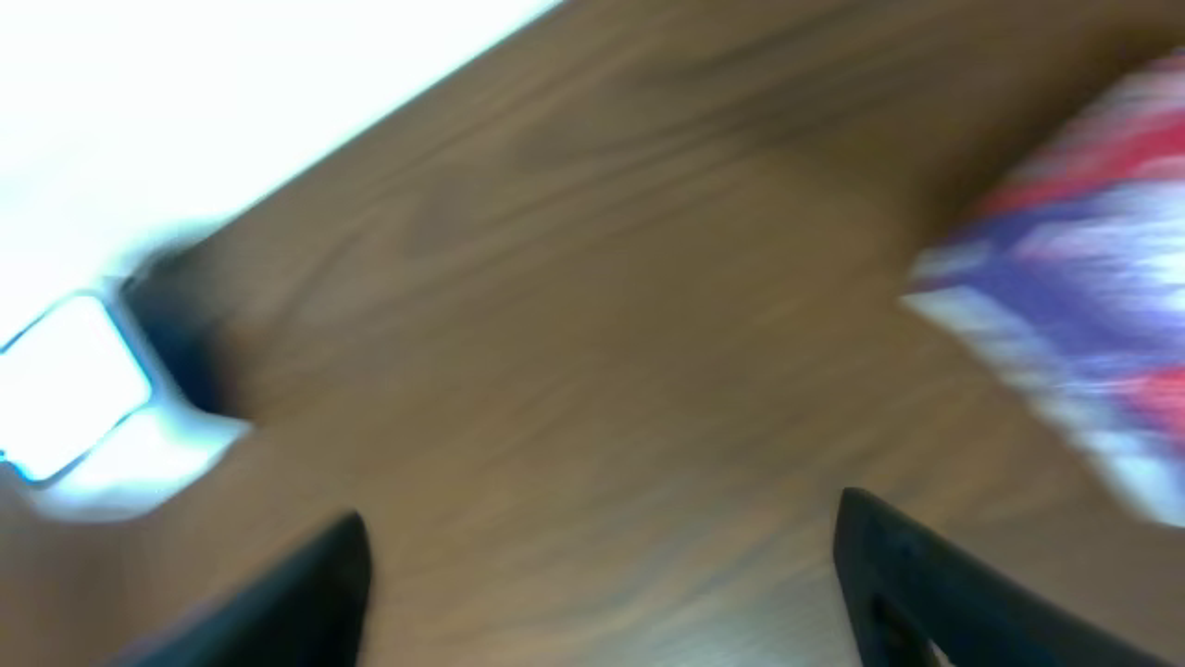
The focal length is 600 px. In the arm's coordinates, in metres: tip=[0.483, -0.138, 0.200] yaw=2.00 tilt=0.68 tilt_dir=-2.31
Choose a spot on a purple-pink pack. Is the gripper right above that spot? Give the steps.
Purple-pink pack: at (1050, 286)
Where the gripper would land: (720, 480)
Gap right in the image ≈ 0.125 m
Gap up in the image ≈ 0.073 m
Image right, in the arm's axes = (cos(yaw), sin(yaw)) = (cos(2.00), sin(2.00)) = (-0.416, 0.909)
Image up, in the arm's axes = (-sin(yaw), cos(yaw)) = (-0.909, -0.416)
Move = gap right × image right + gap up × image up = 0.125 × (-0.416, 0.909) + 0.073 × (-0.909, -0.416) = (-0.118, 0.083) m
Target = tip + move = (0.483, -0.138) + (-0.118, 0.083) = (0.365, -0.055) m
Length of the move = √((-0.118)² + 0.083²) = 0.144 m
Lined up (within 0.02 m)? 0.144 ≥ 0.02, so no
